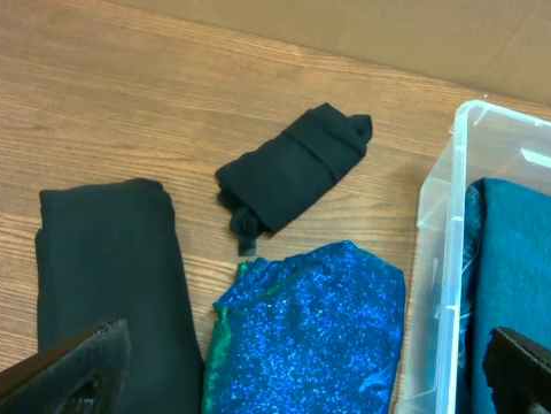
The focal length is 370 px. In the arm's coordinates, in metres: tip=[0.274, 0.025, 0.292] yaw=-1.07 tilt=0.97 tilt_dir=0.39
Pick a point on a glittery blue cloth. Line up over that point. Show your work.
Glittery blue cloth: at (305, 354)
Where the gripper would land: (257, 388)
Gap right in the image: about 0.039 m
Gap up in the image: about 0.027 m
Image right, in the arm's axes = (cos(yaw), sin(yaw)) = (cos(-1.07), sin(-1.07)) = (0.480, -0.877)
Image up, in the arm's axes = (-sin(yaw), cos(yaw)) = (0.877, 0.480)
Move = gap right * image right + gap up * image up = 0.039 * (0.480, -0.877) + 0.027 * (0.877, 0.480) = (0.042, -0.021) m
Goal = tip + move = (0.274, 0.025) + (0.042, -0.021) = (0.316, 0.004) m
Distance to move = sqrt(0.042^2 + (-0.021)^2) = 0.047 m
Lined up before the move (within 0.02 m)? 0.047 >= 0.02, so no
